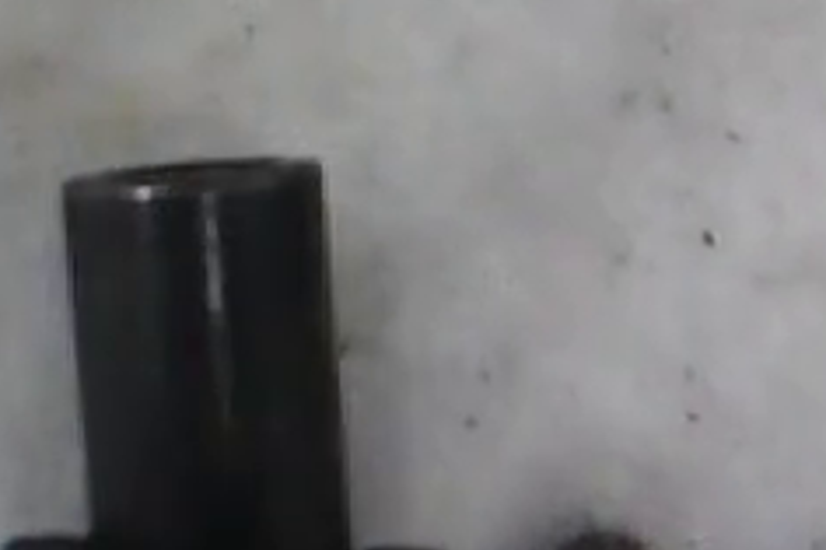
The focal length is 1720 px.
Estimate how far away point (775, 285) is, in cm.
13.6
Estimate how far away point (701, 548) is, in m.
0.136
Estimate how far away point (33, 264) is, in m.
0.126
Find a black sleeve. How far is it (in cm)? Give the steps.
Pixel: (208, 390)
Edges: (85, 442), (339, 421)
Apparent size = √((339 - 85)² + (442 - 421)²) = 255 px
Actual size ≈ 1.7 cm
Depth = focal length × actual size / apparent size = 1720 × 1.7 / 255 = 11.5 cm
